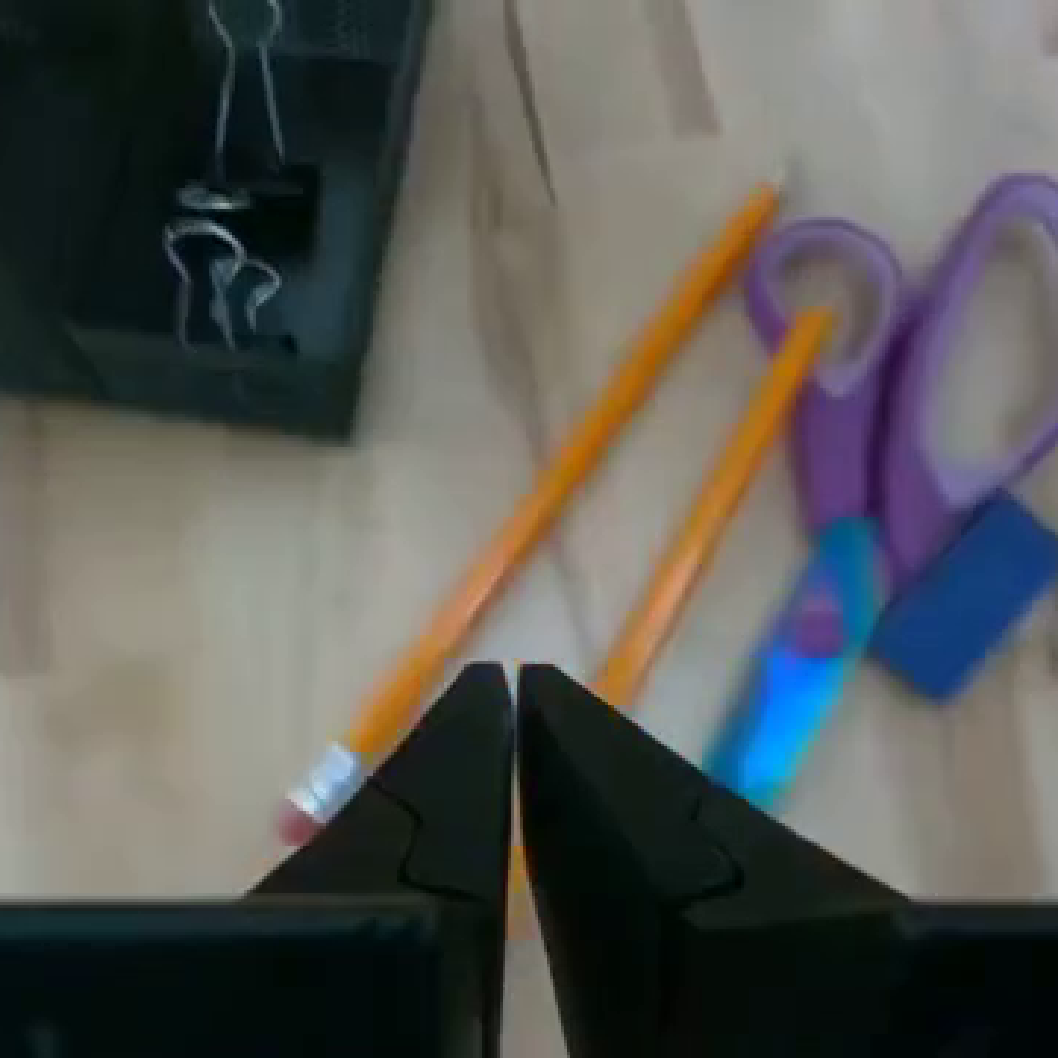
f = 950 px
Does the small blue block stretch wider than 1 centimetre? (Y/N)
Y

How much distance separates the camera from the small blue block? Report lengths in cm.
19.3 centimetres

